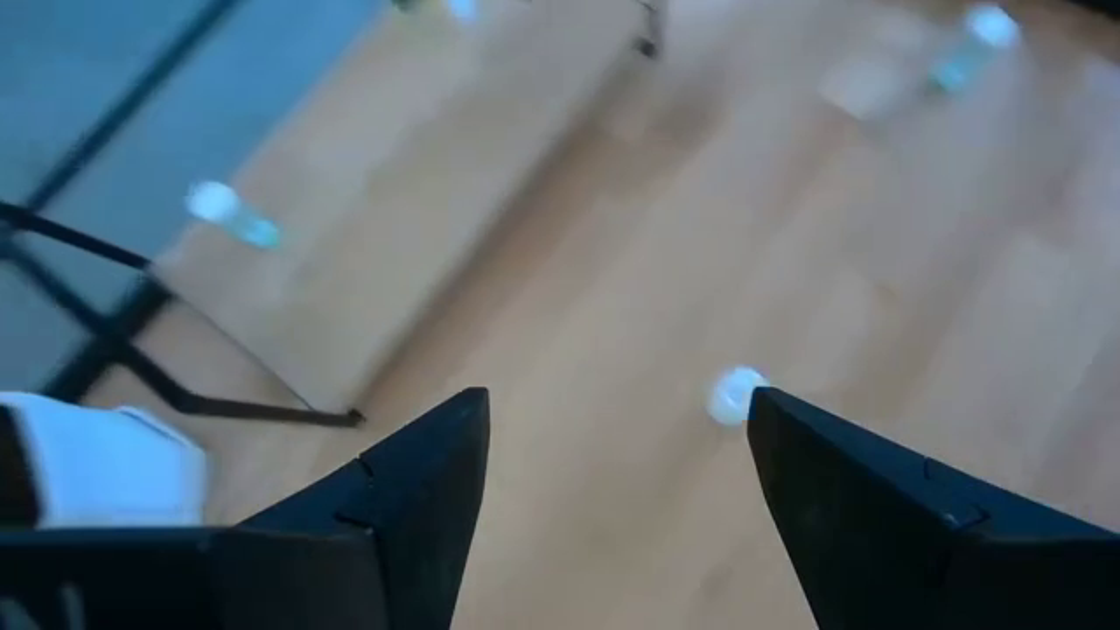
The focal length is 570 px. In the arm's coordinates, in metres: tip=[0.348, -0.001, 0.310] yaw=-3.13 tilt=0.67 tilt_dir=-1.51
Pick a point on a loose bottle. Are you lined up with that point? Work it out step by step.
Loose bottle: at (735, 398)
Going straight down, the gripper lands at: (598, 483)
Error right in the picture ~ 0.088 m
Error up in the picture ~ 0.049 m
Picture right, in the arm's axes = (cos(yaw), sin(yaw)) = (cos(-3.13), sin(-3.13)) = (-1.000, -0.012)
Picture up, in the arm's axes = (-sin(yaw), cos(yaw)) = (0.012, -1.000)
Move = error right * picture right + error up * picture up = 0.088 * (-1.000, -0.012) + 0.049 * (0.012, -1.000) = (-0.087, -0.050) m
Target = tip + move = (0.348, -0.001) + (-0.087, -0.050) = (0.261, -0.051) m
Length of the move = sqrt((-0.087)**2 + (-0.050)**2) = 0.100 m
Lined up (within 0.02 m)? 0.100 >= 0.02, so no
